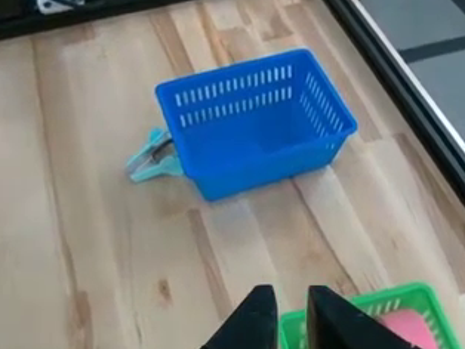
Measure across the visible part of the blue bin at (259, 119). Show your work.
Physical size ≈ 12.0 cm
Edge pixels: (241, 62), (278, 179)
Apparent size = √((278 − 241)² + (179 − 62)²) = 123 px
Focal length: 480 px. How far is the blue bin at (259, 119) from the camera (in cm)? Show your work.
Depth = focal length × physical size / apparent size = 480 × 12.0 / 123 = 46.8 cm
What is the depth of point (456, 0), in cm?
207.0
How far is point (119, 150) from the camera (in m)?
0.474
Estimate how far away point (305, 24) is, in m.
0.577
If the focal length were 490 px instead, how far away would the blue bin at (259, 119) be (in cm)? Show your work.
Depth = focal length × physical size / apparent size = 490 × 12.0 / 123 = 47.8 cm
